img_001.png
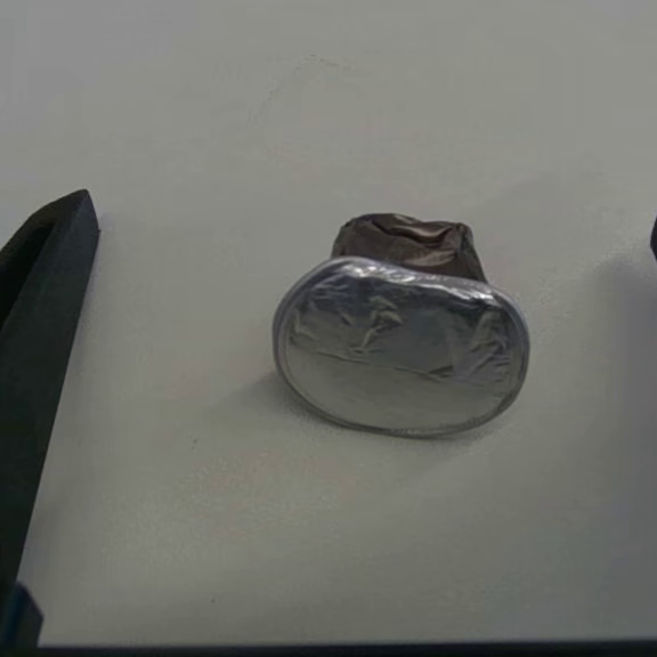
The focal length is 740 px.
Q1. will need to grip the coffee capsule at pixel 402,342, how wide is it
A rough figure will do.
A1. 3 cm.

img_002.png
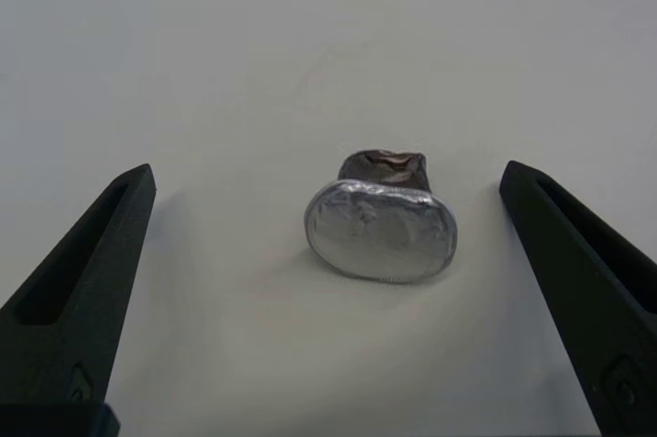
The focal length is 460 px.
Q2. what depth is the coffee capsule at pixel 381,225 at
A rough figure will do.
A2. 11 cm.

